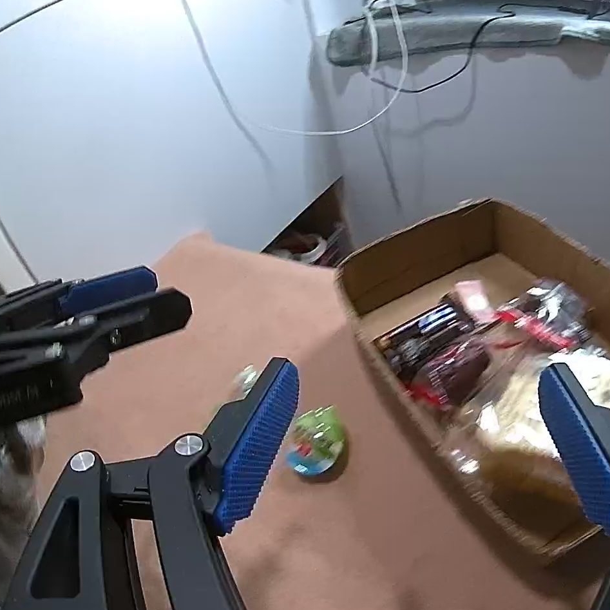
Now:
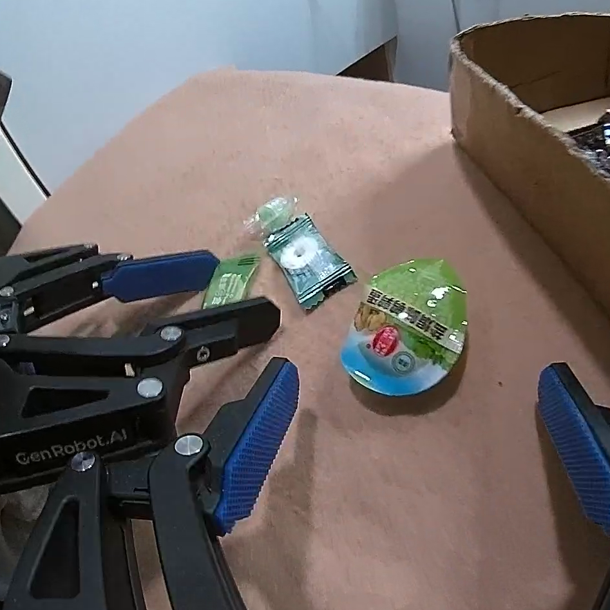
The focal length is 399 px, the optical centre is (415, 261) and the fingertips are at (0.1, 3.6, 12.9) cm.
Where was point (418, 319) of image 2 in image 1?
[319, 438]
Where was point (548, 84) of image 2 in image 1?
[412, 272]
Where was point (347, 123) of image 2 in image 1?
[288, 307]
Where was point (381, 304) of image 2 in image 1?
[302, 431]
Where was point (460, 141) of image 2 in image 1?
[353, 324]
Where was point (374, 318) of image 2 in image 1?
[300, 438]
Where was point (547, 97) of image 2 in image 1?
[413, 280]
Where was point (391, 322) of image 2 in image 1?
[307, 439]
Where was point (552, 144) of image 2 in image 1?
[369, 356]
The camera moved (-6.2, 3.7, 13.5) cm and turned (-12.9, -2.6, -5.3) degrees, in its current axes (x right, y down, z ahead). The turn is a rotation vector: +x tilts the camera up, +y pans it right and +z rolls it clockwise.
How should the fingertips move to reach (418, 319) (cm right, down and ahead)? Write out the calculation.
In image 1: (319, 438)
Lens distortion: too large to triangulate
Estimated depth ≈ 12.7 cm
Right of the camera = (x − centre x) × depth ÷ focal length = (418 − 415) × 12.7 ÷ 399 = 0.1 cm
Down from the camera = (y − centre y) × depth ÷ focal length = (319 − 261) × 12.7 ÷ 399 = 1.8 cm
Offset = (right, down, depth) − fingertips = (0.1, 1.8, 12.7) − (0.1, 3.6, 12.9) = (0.0, -1.8, -0.2) cm
If I closed now, would that point be between the fingertips? maybe
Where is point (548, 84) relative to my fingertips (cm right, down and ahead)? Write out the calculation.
In image 1: (412, 272)
Lens distortion: too large to triangulate
Estimated depth ≈ 21.2 cm
Right of the camera ≈ 7.9 cm
Down from the camera ≈ -10.6 cm
Offset = (right, down, depth) − fingertips = (7.9, -10.6, 21.2) − (0.1, 3.6, 12.9) = (7.8, -14.2, 8.3) cm
If I closed now, would that point be between the fingertips? no
